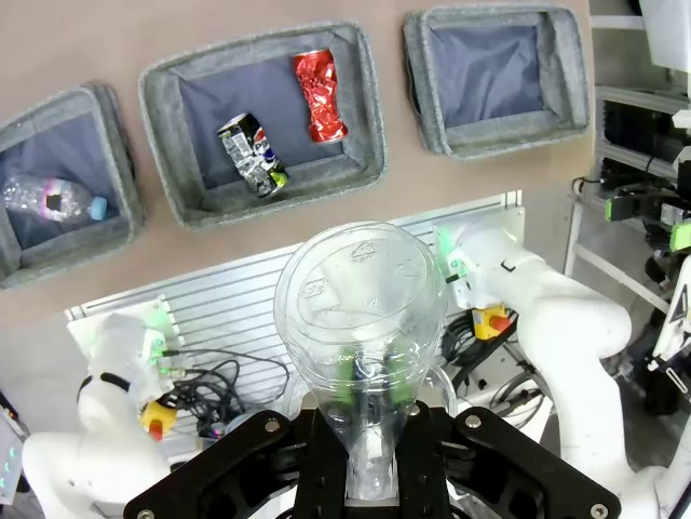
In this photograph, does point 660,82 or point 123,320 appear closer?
point 123,320

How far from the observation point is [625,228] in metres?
2.043

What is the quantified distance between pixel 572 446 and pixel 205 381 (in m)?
0.763

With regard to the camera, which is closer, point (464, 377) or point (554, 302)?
point (554, 302)

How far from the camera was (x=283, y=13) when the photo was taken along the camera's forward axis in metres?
0.446

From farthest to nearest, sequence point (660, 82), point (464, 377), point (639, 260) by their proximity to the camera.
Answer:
point (639, 260)
point (660, 82)
point (464, 377)

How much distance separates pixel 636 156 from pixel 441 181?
52.28 inches

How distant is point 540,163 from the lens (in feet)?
2.149

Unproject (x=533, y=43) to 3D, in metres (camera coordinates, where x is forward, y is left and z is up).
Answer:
(0.537, -0.310, 0.376)

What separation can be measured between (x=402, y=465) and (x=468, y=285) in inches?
31.76

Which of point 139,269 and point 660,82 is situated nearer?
point 139,269

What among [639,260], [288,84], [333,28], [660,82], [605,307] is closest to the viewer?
[333,28]

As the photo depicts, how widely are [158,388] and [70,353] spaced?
1.205 meters

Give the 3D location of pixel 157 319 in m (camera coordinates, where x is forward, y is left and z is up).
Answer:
(0.740, 0.402, -0.110)

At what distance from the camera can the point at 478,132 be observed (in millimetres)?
583

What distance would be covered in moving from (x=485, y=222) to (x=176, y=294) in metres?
0.672

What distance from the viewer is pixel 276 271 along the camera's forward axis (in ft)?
2.541

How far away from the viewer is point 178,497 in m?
0.072

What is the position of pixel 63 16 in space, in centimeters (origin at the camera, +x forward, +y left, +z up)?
(35.0, 39.8, 34.5)

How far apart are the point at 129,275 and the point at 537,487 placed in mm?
618

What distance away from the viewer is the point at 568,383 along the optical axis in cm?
50.5

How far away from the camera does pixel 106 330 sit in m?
0.686

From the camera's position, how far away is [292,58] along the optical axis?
47.4 cm
